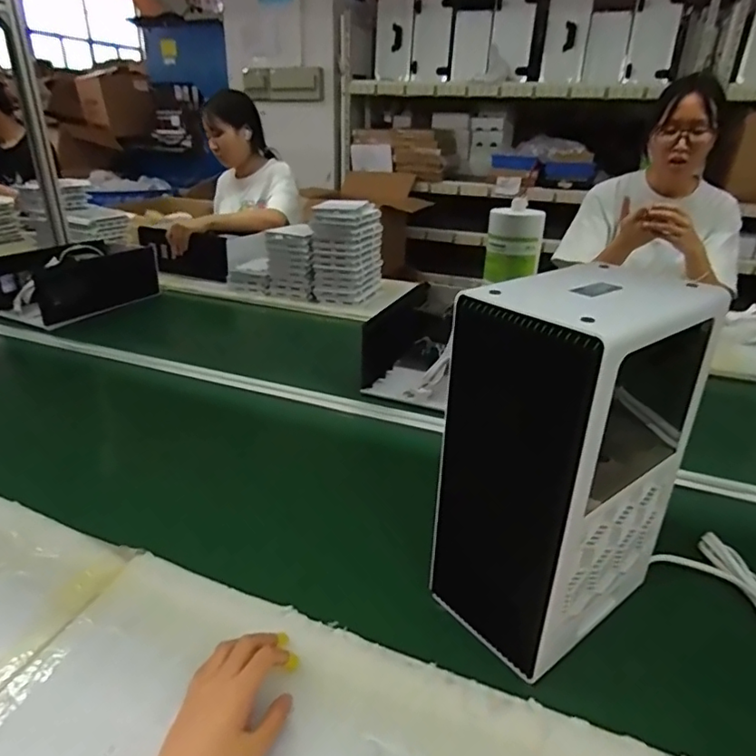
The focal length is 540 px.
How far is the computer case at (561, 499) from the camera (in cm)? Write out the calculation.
Edge pixels: (646, 273), (530, 684)
True span: about 40.6 cm
Apparent span = sqrt((646 - 530)^2 + (684 - 273)^2) = 427 px
Depth = focal length * true span / apparent span = 540 * 40.6 / 427 = 51.3 cm
